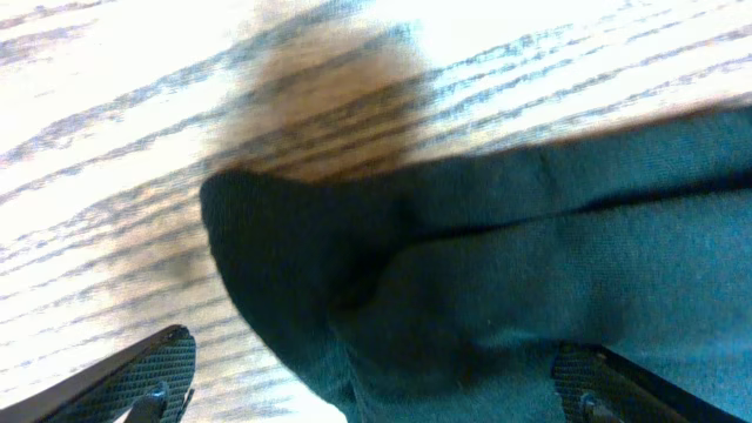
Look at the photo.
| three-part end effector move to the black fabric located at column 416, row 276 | 1.1 centimetres right / 1.4 centimetres up / 1.0 centimetres forward |
